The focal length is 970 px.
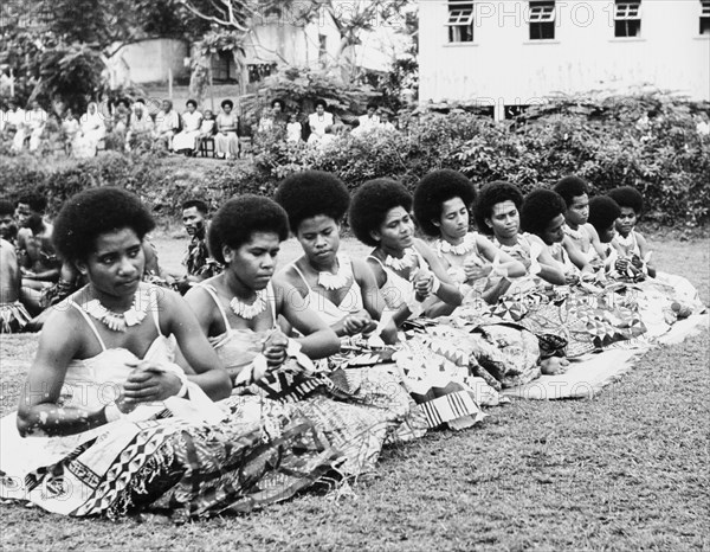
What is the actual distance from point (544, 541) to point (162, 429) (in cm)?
176

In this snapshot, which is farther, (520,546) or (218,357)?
(218,357)

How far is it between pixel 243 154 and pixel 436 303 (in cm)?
1457

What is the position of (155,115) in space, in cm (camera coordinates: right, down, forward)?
(-501, -403, 2448)

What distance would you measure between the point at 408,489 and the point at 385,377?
3.09ft

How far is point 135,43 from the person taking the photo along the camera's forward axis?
3216cm

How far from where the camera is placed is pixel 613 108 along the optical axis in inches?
824

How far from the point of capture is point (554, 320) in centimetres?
812

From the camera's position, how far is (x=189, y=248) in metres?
9.85

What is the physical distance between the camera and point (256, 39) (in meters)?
30.0

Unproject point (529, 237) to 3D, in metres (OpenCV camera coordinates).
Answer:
(1.56, -0.34, 8.73)

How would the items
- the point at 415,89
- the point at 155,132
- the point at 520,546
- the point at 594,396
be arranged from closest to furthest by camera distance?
the point at 520,546 → the point at 594,396 → the point at 155,132 → the point at 415,89

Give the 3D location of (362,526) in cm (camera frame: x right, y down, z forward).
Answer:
(3, 110, 427)

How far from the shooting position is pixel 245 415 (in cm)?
470

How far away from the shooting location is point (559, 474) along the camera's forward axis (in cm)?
499

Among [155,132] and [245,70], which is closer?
[155,132]

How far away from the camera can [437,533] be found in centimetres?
420

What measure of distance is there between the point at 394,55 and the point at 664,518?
88.0ft

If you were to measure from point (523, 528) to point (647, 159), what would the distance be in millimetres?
15923

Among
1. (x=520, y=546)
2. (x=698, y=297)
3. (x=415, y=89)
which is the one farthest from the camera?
(x=415, y=89)

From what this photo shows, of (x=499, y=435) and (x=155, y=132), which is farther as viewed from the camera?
(x=155, y=132)

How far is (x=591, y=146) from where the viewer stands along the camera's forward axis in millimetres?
18906

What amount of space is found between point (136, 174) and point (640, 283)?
13.8 meters
